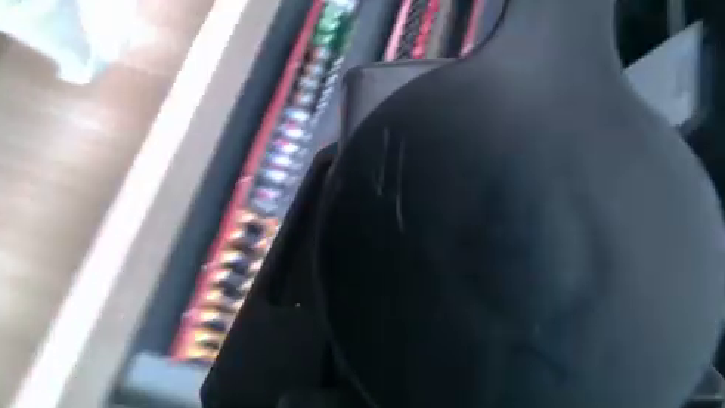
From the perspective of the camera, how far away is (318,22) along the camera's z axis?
26.86 inches

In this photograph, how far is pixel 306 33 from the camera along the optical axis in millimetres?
669

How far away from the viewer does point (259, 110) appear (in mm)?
613

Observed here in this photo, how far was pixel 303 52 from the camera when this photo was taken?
656 mm

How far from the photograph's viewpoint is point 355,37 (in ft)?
2.287

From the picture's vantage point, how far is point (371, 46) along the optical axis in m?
0.700

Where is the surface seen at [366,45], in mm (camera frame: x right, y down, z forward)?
(7, -232, 696)

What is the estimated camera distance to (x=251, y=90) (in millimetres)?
612

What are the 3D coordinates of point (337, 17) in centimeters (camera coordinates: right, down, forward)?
(-3.6, -27.3, 69.8)

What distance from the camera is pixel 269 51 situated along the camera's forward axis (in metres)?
0.642

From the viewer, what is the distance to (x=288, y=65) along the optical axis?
64.5 centimetres
